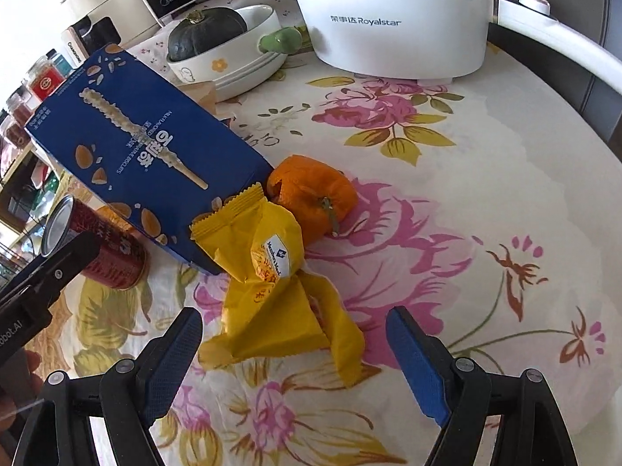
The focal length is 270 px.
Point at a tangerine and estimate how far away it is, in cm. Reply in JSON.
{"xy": [315, 197], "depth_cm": 14.9}
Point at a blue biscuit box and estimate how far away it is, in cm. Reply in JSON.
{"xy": [144, 140], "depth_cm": 14.2}
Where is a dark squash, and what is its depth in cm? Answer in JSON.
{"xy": [205, 34], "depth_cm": 22.4}
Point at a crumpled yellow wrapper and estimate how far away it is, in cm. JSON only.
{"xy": [276, 280], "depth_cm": 12.7}
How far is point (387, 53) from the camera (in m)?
0.193
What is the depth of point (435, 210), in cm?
15.6
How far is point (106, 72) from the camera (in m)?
0.123
